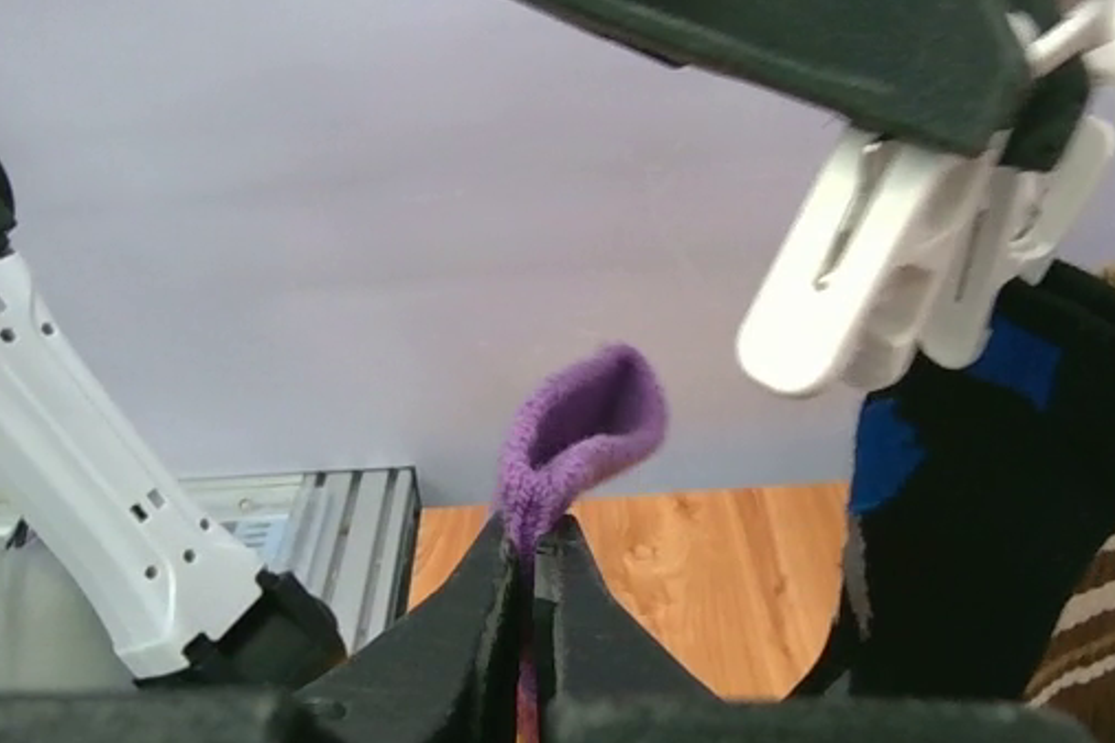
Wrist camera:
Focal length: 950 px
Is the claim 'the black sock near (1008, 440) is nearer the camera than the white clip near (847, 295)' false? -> Yes.
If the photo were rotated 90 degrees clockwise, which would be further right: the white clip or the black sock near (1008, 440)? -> The white clip.
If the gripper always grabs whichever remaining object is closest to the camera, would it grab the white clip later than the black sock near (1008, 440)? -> No.
